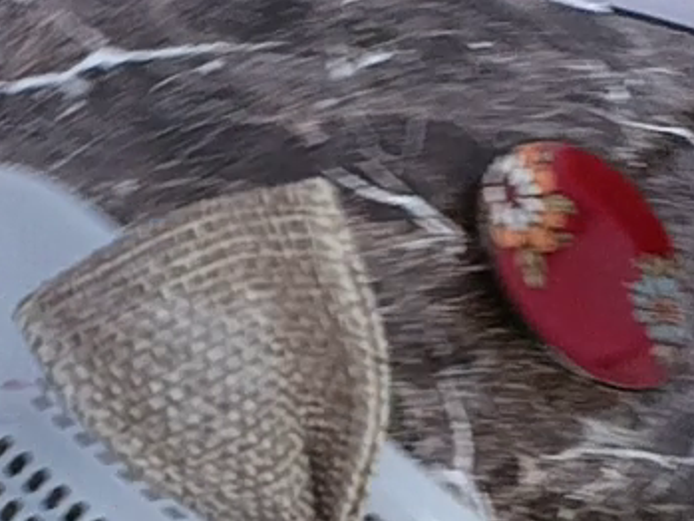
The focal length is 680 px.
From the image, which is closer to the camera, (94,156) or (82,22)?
(94,156)

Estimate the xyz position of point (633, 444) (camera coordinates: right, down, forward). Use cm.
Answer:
(16.1, 9.6, 34.7)

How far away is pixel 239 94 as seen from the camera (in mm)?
359

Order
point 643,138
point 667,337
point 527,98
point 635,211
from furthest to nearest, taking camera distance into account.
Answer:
1. point 643,138
2. point 527,98
3. point 635,211
4. point 667,337

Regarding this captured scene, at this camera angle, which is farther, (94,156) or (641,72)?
(641,72)

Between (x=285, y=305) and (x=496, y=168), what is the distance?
324mm

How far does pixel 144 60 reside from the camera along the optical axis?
34.8 cm

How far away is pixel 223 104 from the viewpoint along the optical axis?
35.1 cm

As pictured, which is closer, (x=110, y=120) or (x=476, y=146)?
(x=110, y=120)

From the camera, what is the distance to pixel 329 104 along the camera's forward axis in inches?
14.92

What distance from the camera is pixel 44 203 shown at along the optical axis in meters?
0.173

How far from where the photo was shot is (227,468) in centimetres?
7.7

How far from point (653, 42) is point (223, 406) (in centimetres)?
64.1

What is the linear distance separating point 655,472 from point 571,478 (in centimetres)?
6.5

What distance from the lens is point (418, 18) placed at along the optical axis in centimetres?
45.4

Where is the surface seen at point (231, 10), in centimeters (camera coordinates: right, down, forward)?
(-6.6, -15.2, 39.1)

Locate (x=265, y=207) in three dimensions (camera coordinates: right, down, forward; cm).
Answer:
(-0.9, -0.6, 7.9)

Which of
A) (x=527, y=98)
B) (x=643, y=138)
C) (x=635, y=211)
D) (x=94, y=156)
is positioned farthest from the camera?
(x=643, y=138)

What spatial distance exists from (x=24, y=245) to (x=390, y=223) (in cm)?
21.1

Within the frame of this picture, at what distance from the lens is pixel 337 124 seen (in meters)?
0.374

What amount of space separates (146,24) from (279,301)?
0.332m

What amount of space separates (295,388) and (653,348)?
0.350 m

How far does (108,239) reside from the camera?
0.175m
